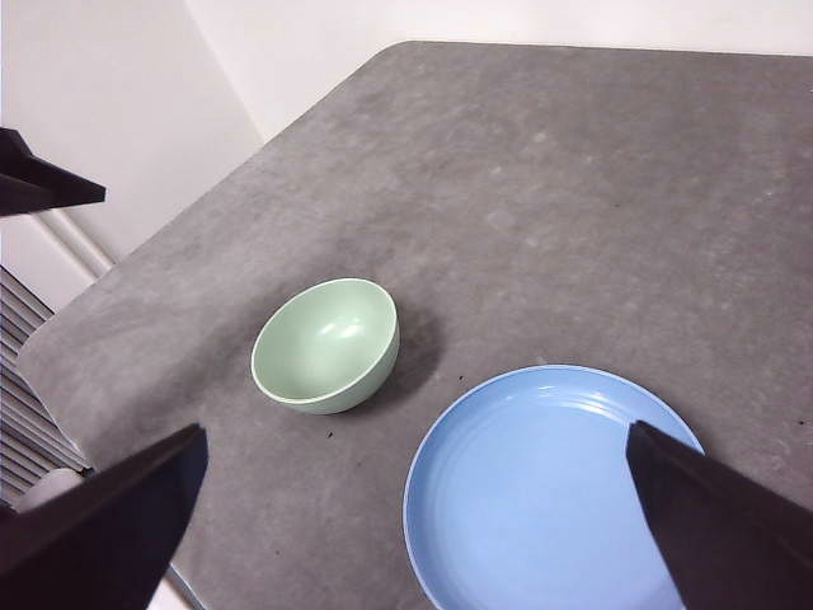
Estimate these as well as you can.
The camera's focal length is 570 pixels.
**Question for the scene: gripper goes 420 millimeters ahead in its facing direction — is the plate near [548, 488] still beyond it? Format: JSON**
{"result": false}

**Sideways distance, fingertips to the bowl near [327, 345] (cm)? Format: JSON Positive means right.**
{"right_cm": -8.8}

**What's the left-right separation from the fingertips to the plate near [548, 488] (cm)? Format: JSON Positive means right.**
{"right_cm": 9.1}

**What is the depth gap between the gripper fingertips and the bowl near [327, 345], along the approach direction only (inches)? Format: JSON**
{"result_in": 15.9}

